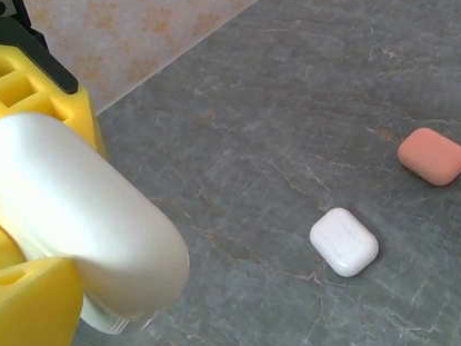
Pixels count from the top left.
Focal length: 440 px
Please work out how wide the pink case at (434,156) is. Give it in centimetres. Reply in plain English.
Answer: Width-wise, the pink case at (434,156) comes in at 5.9 centimetres.
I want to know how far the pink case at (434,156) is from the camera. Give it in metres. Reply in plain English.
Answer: The pink case at (434,156) has a depth from the camera of 0.394 metres.
